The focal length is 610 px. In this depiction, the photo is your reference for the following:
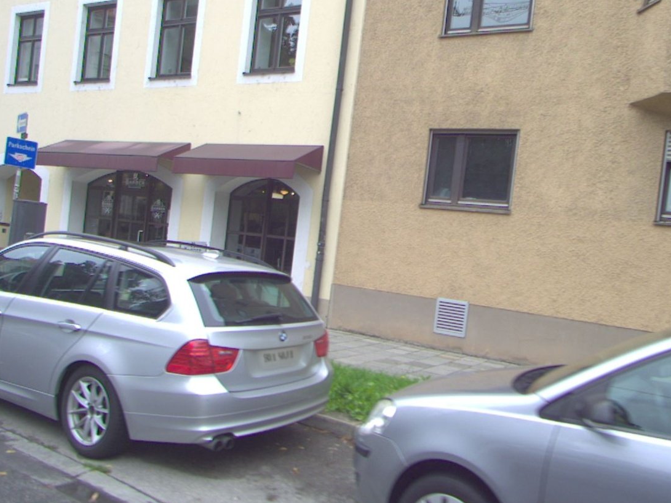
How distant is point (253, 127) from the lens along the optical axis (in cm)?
1235

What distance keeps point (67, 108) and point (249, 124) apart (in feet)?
19.2

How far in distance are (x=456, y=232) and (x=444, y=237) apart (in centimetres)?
22

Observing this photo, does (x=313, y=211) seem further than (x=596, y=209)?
Yes

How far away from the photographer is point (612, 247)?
8.45 metres

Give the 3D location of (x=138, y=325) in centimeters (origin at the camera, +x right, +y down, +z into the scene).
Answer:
(-128, 47, 412)

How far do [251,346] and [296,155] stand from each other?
7.34 meters

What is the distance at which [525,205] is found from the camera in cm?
918

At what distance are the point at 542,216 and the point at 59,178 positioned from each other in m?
12.0

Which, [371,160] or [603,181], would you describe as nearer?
[603,181]

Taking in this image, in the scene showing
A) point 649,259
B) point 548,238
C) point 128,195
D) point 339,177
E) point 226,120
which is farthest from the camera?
point 128,195

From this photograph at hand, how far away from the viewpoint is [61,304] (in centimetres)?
452

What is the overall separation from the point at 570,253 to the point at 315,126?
5.25 meters

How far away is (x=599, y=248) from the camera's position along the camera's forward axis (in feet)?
28.0

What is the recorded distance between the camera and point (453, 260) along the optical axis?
32.1 ft

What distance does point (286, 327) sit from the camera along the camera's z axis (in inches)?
173

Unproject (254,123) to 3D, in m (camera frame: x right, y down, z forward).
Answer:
(-1.57, -2.43, 12.35)

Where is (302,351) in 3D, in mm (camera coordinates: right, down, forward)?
(-233, 712, 4493)

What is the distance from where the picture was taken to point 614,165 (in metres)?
8.53

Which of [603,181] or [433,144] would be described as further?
[433,144]

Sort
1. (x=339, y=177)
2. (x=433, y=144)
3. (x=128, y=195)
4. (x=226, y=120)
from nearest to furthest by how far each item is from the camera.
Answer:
(x=433, y=144) < (x=339, y=177) < (x=226, y=120) < (x=128, y=195)

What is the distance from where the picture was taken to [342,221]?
1102 cm

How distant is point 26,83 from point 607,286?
15.5 meters
